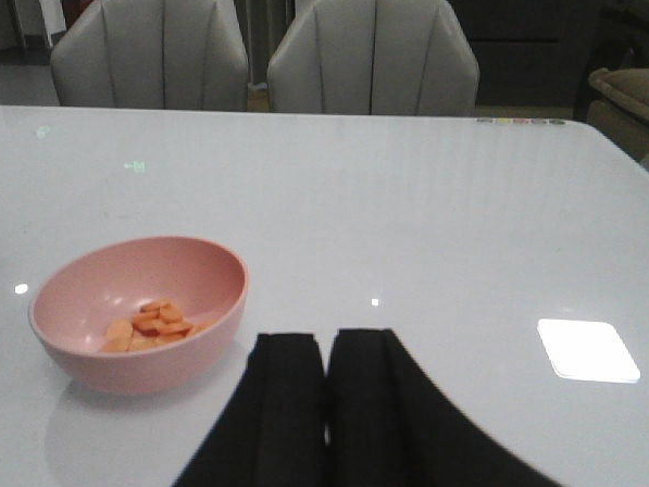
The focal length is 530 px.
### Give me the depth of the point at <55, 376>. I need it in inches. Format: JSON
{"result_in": 14}

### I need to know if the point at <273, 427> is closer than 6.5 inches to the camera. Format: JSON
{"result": true}

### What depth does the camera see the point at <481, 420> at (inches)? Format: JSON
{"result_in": 13}

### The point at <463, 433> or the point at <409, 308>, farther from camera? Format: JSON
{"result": "point at <409, 308>"}

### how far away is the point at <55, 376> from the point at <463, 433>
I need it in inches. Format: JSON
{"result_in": 14}

